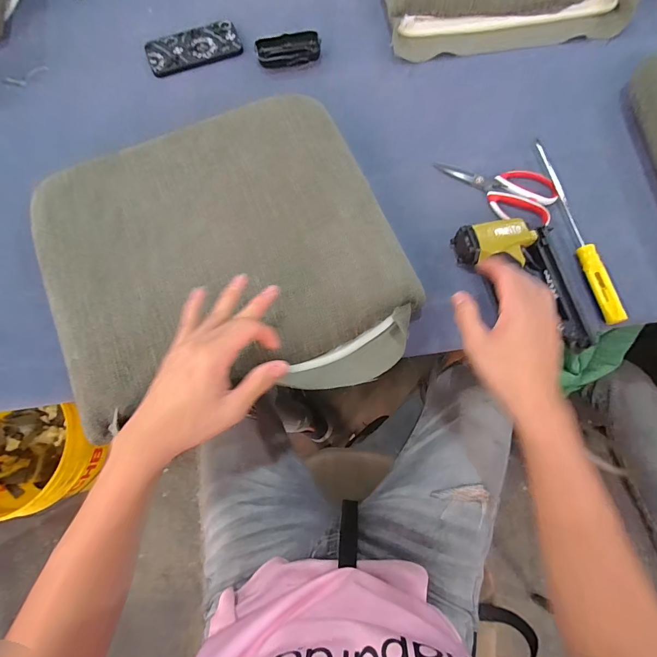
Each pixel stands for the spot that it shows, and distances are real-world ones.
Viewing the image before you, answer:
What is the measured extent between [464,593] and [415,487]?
0.457ft

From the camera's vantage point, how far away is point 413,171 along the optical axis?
55.2 centimetres

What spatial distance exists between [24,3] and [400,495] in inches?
41.11

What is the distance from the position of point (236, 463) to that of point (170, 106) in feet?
1.907

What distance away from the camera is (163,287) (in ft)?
1.400

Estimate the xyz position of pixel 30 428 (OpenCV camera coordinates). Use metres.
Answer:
(-0.806, 0.269, 0.962)

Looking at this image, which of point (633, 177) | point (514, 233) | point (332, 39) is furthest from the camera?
point (332, 39)

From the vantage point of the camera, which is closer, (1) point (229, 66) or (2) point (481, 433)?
(2) point (481, 433)

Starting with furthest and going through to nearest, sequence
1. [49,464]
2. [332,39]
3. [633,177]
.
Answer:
[49,464]
[332,39]
[633,177]

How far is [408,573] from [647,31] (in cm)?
96.4

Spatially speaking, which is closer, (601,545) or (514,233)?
(601,545)

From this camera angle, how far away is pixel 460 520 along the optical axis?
18.83 inches

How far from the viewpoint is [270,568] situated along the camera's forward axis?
0.432m

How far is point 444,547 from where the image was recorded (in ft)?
1.537

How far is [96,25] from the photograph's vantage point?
625mm

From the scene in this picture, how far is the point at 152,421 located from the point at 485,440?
0.434 meters

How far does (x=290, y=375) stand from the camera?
0.421 m

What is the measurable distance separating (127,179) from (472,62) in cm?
59.5

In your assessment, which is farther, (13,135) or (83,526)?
(13,135)

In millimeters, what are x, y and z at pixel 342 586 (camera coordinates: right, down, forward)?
(15, 277, 382)

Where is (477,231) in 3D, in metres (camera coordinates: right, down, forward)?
(0.204, -0.133, 0.487)

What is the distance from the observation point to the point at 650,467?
652 mm

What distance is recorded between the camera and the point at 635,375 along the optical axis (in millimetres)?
695
